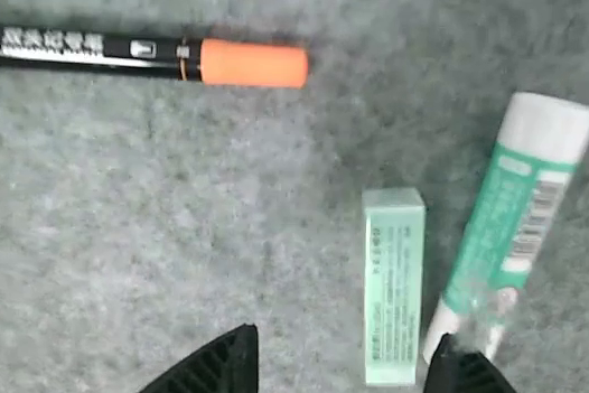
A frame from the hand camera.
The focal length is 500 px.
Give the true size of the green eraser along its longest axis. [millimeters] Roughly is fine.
The longest visible dimension of the green eraser is 62 millimeters.

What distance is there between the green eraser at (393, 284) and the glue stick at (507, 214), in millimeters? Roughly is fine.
Going straight from the green eraser to the glue stick covers 36 millimeters.

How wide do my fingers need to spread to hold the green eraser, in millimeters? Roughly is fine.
The width across the green eraser works out to 17 millimeters.

